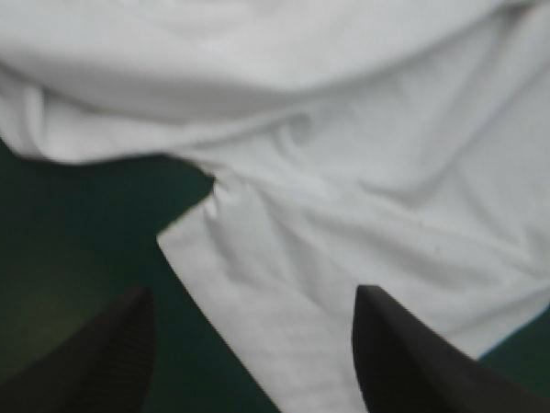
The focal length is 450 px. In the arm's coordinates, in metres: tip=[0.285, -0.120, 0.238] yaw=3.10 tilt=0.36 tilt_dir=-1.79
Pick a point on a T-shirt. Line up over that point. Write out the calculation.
T-shirt: at (330, 139)
Spot straight below the gripper: (238, 249)
Gap right in the picture ≈ 0.060 m
Gap up in the picture ≈ 0.065 m
Picture right, in the arm's axes = (cos(yaw), sin(yaw)) = (cos(3.10), sin(3.10)) = (-0.999, 0.042)
Picture up, in the arm's axes = (-sin(yaw), cos(yaw)) = (-0.042, -0.999)
Move = gap right × picture right + gap up × picture up = 0.060 × (-0.999, 0.042) + 0.065 × (-0.042, -0.999) = (-0.063, -0.062) m
Goal = tip + move = (0.285, -0.120) + (-0.063, -0.062) = (0.222, -0.182) m
Length of the move = √((-0.063)² + (-0.062)²) = 0.088 m
Lined up to begin with (within 0.02 m)? 0.088 ≥ 0.02, so no
